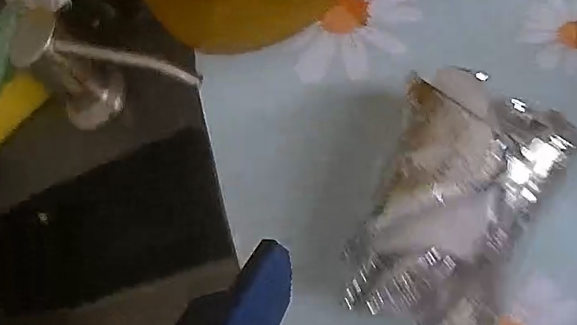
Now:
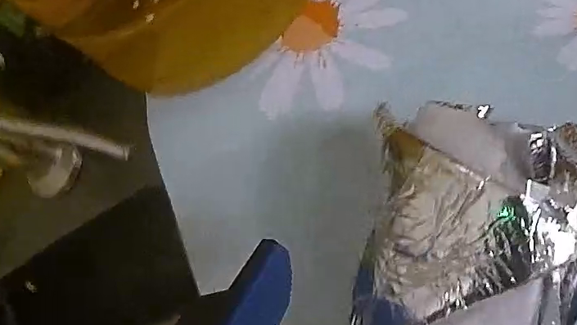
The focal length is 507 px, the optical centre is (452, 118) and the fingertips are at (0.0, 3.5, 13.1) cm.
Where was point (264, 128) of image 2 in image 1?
[298, 89]
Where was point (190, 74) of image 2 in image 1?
[239, 39]
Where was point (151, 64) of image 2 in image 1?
[205, 26]
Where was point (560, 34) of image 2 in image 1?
[540, 43]
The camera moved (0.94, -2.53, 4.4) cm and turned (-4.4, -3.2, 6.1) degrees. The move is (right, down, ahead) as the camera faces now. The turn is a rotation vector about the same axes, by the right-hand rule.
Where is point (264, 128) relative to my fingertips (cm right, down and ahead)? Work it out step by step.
Same point in image 1: (298, 89)
Lens distortion: small
Corrected for the turn = (298, 89) rotated by (4.4, 3.2, -6.1) degrees = (323, 65)
Shift in y = 65 - 128 = -63 px
Pixels from centre = 65 - 118 = -53 px
Depth = (focal length × move down - pixels from centre × move ahead) / shift = (507 × (-2.53) - (-53) × 4.4) / (-63) = (-1282.71 - (-233.2)) / (-63) = -1049.51 / (-63) = 16.7 cm
Right of the camera ≈ -6.5 cm
Down from the camera ≈ 0.4 cm
Offset = (right, down, depth) - fingertips = (-6.5, 0.4, 16.7) - (0.0, 3.5, 13.1) = (-6.5, -3.1, 3.6) cm
Between the fingers? no
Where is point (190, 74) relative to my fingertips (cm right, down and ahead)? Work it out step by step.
Same point in image 1: (239, 39)
Lens distortion: too large to triangulate
Depth by eye ≈ 16.4 cm
Right of the camera ≈ -9.4 cm
Down from the camera ≈ -1.6 cm
Offset = (right, down, depth) - fingertips = (-9.4, -1.6, 16.4) - (0.0, 3.5, 13.1) = (-9.4, -5.1, 3.3) cm
Between the fingers? no
